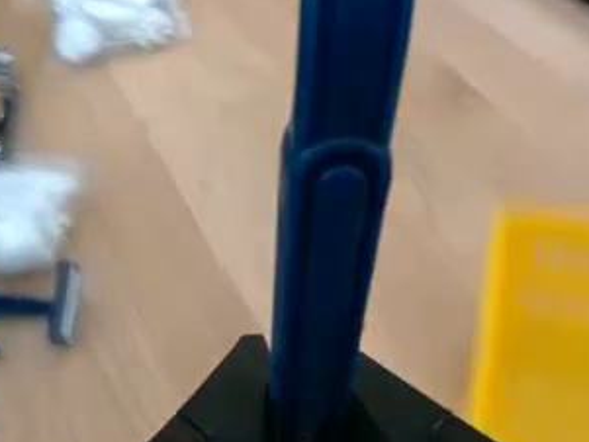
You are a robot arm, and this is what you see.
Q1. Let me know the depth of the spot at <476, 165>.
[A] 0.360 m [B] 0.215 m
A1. A

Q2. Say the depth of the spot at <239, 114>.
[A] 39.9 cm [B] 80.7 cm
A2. A

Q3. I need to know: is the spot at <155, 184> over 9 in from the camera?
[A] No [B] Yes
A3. B

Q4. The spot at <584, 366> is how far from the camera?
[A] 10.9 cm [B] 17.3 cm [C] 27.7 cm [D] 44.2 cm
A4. C

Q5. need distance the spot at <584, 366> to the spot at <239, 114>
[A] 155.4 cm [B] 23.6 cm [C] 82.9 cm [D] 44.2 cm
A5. B

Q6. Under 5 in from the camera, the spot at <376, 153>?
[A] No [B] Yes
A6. B

